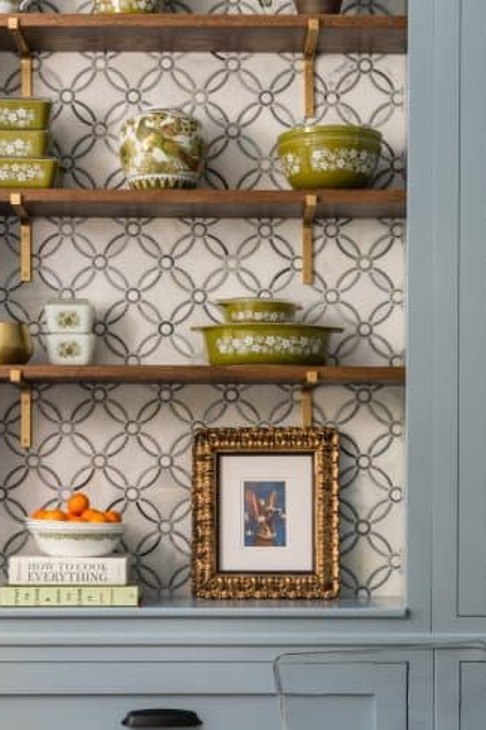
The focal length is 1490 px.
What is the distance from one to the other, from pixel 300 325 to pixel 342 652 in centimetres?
104

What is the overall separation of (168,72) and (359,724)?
1.81 metres

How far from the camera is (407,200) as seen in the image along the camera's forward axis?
10.1ft

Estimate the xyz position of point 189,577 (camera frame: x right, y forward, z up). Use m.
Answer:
(-0.12, 3.30, -0.47)

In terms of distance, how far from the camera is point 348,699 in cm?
212

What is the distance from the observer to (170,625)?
9.68ft

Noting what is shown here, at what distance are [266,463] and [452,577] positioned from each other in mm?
501

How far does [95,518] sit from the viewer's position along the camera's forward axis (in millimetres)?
3076

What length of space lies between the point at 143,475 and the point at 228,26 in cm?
99

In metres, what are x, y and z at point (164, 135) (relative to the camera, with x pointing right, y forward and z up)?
(-0.17, 3.17, 0.48)

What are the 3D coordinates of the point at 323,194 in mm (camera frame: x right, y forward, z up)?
(166, 3128, 351)

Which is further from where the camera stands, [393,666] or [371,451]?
[371,451]

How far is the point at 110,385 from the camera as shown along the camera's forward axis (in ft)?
11.0

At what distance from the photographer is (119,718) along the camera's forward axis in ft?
9.59

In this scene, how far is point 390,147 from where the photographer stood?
3435 millimetres

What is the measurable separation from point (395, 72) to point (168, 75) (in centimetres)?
51

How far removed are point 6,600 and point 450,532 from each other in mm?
901

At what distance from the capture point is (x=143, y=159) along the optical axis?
3.17 m

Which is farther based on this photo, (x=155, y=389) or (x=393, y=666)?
(x=155, y=389)

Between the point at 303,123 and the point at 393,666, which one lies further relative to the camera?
the point at 303,123

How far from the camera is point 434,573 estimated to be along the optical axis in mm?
2980
